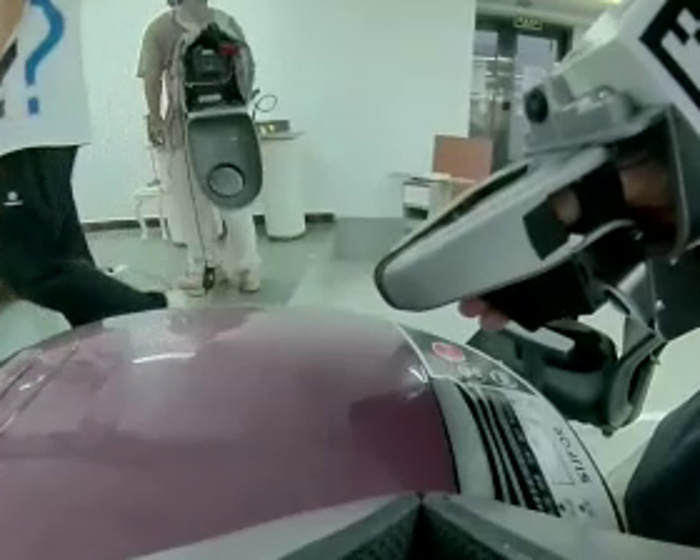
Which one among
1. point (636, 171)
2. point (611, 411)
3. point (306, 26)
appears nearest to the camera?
point (636, 171)

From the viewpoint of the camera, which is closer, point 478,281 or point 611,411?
point 478,281

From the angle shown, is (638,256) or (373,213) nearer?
(638,256)

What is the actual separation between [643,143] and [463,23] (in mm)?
3106

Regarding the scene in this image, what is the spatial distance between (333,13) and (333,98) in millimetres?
640

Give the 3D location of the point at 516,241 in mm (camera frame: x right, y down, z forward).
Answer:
(63, -16, 136)

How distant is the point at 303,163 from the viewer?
301.3cm

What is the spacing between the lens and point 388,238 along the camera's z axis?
116.20 inches

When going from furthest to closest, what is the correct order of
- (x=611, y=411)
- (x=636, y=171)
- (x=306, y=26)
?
(x=306, y=26) > (x=611, y=411) > (x=636, y=171)

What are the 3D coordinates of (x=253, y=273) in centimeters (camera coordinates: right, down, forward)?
(-53.9, -3.8, 212.1)

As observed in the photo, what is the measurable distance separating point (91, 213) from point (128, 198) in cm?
48.7

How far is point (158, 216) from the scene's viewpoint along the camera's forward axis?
291.3 centimetres

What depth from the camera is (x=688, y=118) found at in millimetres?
103

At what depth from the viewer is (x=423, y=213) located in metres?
2.62

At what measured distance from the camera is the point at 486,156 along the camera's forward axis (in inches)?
104.72

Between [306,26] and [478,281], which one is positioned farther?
[306,26]

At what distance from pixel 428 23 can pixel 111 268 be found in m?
2.82

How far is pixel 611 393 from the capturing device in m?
0.81

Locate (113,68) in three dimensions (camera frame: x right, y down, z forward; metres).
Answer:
(-2.037, -1.796, 2.840)

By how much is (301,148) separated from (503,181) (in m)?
3.00

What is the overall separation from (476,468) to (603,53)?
173mm

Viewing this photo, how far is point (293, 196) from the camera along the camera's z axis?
2760 millimetres

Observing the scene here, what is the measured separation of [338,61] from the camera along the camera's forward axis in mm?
2683
